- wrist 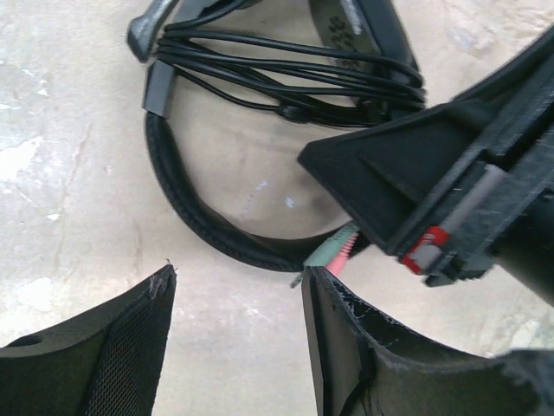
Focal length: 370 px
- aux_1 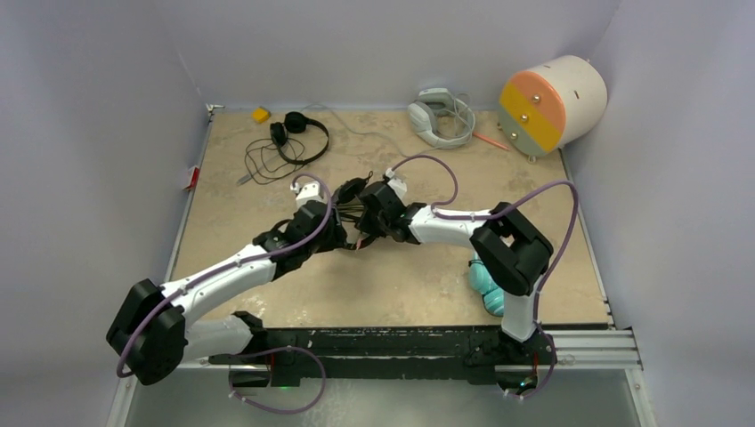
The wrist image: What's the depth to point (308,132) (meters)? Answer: approximately 0.242 m
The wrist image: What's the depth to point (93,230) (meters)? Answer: approximately 0.200 m
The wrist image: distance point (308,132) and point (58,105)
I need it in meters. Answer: approximately 0.144 m
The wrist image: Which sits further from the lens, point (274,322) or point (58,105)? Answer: point (274,322)
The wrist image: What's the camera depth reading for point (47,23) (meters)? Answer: approximately 0.186 m
